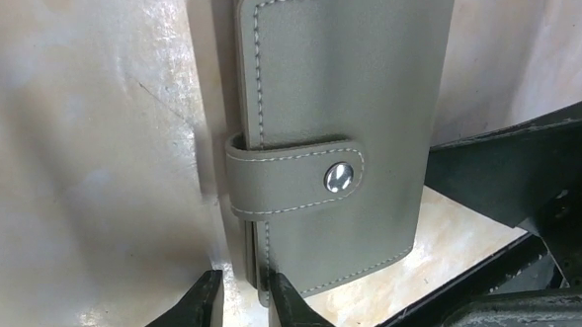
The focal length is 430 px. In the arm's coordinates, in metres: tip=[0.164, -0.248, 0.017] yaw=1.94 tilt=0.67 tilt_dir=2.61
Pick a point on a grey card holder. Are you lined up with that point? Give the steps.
Grey card holder: at (341, 49)
Spot straight below the gripper: (237, 279)
Offset right in the picture ≈ 0.022 m
Offset up in the picture ≈ 0.075 m
Picture right, in the arm's axes = (cos(yaw), sin(yaw)) = (cos(1.94), sin(1.94)) = (-0.361, 0.933)
Picture up, in the arm's axes = (-sin(yaw), cos(yaw)) = (-0.933, -0.361)
Move = offset right × picture right + offset up × picture up = 0.022 × (-0.361, 0.933) + 0.075 × (-0.933, -0.361) = (-0.078, -0.007) m
Target = tip + move = (0.164, -0.248) + (-0.078, -0.007) = (0.086, -0.255) m
Length of the move = √((-0.078)² + (-0.007)²) = 0.078 m
Lined up (within 0.02 m)? 0.078 ≥ 0.02, so no
